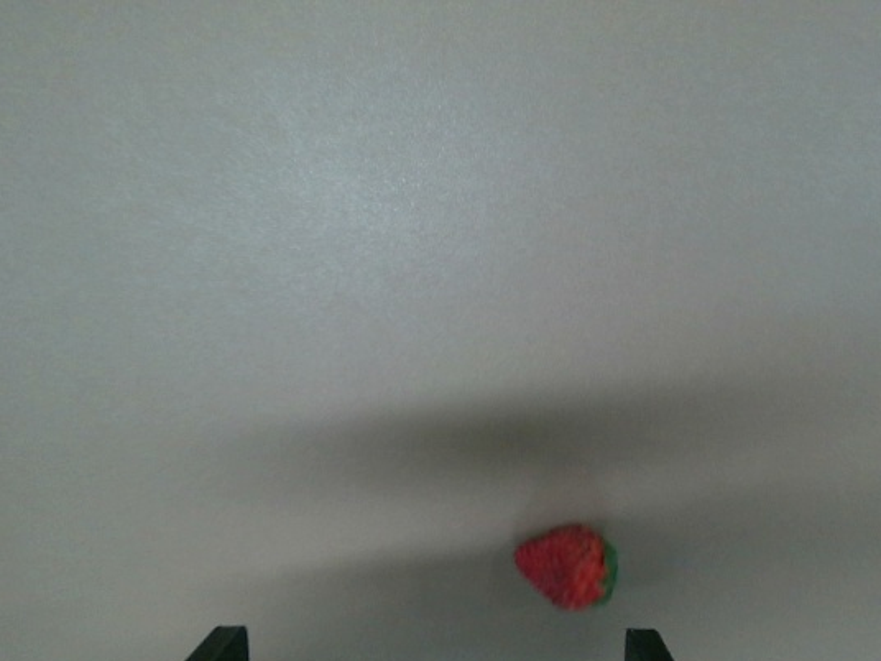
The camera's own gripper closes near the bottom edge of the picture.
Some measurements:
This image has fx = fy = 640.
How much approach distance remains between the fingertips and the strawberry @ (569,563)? The remaining forward travel before the fingers are even with the strawberry @ (569,563) is 70 millimetres.
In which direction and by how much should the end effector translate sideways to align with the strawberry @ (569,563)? The sideways correction needed to align the end effector with the strawberry @ (569,563) is 44 millimetres to the right.
